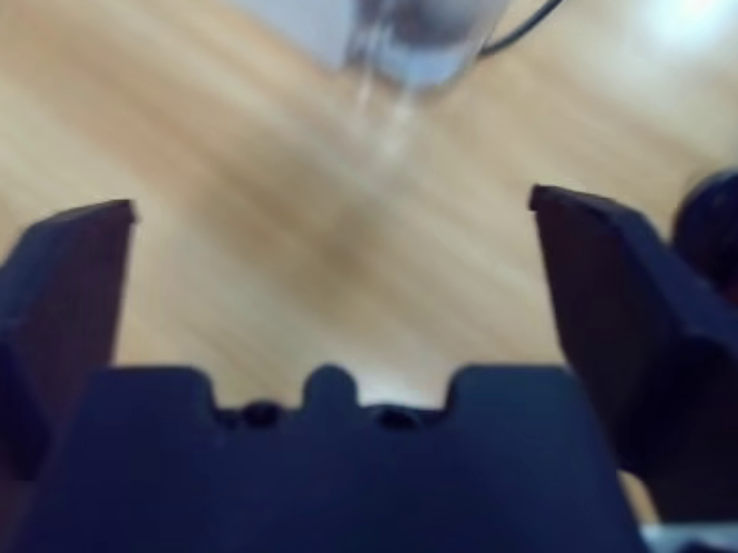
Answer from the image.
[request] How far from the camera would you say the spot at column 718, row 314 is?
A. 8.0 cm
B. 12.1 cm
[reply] A. 8.0 cm
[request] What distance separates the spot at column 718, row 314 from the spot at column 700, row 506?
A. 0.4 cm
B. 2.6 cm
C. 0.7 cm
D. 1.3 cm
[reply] B. 2.6 cm
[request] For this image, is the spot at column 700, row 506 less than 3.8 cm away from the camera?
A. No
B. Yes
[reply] A. No
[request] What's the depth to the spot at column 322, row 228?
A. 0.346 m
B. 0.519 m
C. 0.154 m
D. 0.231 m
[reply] A. 0.346 m
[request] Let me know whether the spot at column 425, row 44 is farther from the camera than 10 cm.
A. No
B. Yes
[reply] B. Yes
